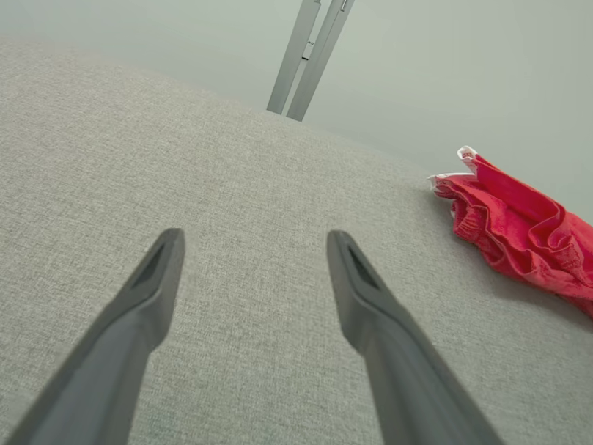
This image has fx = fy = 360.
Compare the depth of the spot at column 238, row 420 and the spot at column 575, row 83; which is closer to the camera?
The spot at column 238, row 420 is nearer the lens.
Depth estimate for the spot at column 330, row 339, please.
20.7 cm from the camera.
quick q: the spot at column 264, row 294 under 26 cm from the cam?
yes
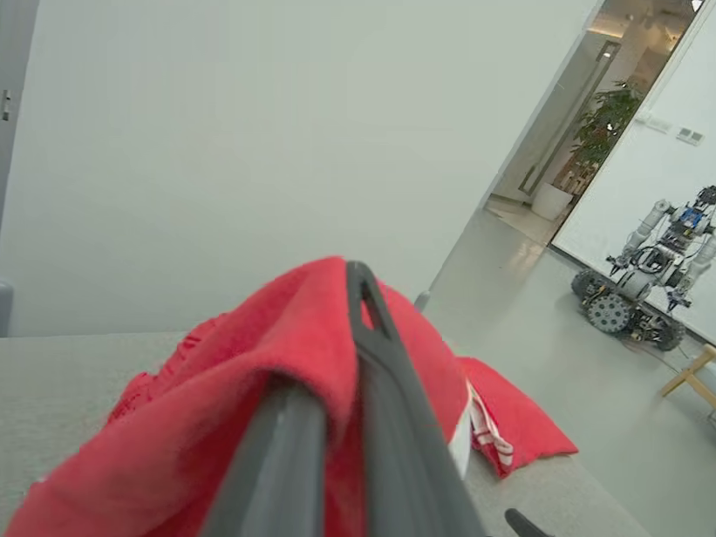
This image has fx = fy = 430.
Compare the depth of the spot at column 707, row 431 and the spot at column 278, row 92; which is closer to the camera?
The spot at column 278, row 92 is nearer the lens.
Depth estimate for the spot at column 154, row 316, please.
73.2 cm from the camera.
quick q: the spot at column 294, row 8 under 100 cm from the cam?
yes
